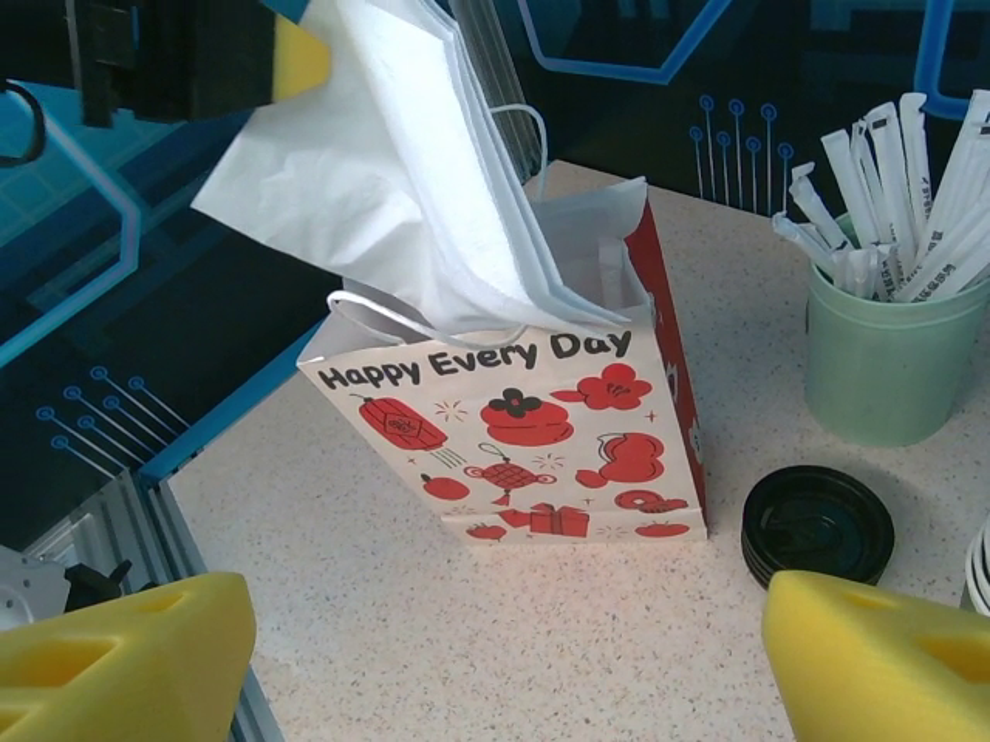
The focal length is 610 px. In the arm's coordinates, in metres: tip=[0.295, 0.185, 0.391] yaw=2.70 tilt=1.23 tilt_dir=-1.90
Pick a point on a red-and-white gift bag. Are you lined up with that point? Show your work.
Red-and-white gift bag: pixel (525, 449)
Going straight down, the gripper lands: below the picture
Error right in the picture: about -0.059 m
Error up in the picture: about 0.199 m
Picture right, in the arm's axes = (cos(yaw), sin(yaw)) = (cos(2.70), sin(2.70)) = (-0.904, 0.427)
Picture up, in the arm's axes = (-sin(yaw), cos(yaw)) = (-0.427, -0.904)
Move = error right * picture right + error up * picture up = -0.059 * (-0.904, 0.427) + 0.199 * (-0.427, -0.904) = (-0.032, -0.205) m
New position = tip + move = (0.295, 0.185) + (-0.032, -0.205) = (0.263, -0.020) m
Length of the move = sqrt((-0.032)^2 + (-0.205)^2) = 0.207 m
Lined up (within 0.02 m)? 0.207 >= 0.02, so no
